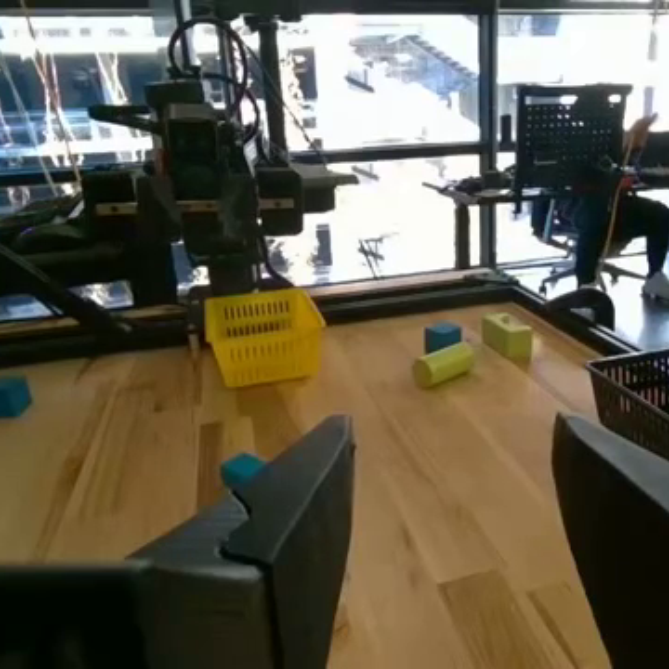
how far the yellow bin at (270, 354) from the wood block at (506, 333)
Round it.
0.25 m
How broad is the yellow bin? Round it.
0.10 m
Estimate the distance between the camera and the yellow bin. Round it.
0.59 m
